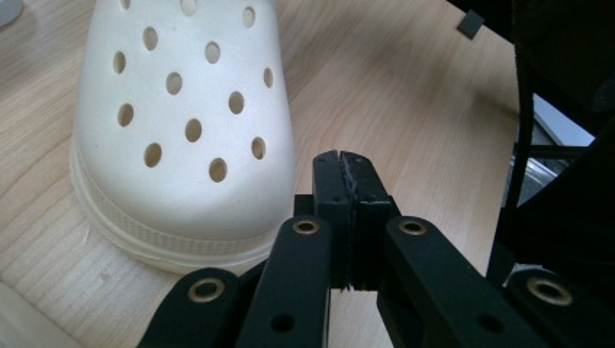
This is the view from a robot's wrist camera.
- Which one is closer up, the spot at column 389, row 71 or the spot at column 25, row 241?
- the spot at column 25, row 241
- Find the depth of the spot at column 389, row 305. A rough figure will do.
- 76 millimetres
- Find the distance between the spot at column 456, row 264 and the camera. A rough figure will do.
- 61 millimetres
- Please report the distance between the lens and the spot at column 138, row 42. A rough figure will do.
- 124 millimetres
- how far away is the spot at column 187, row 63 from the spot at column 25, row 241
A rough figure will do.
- 115 millimetres
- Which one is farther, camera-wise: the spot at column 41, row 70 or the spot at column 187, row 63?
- the spot at column 41, row 70
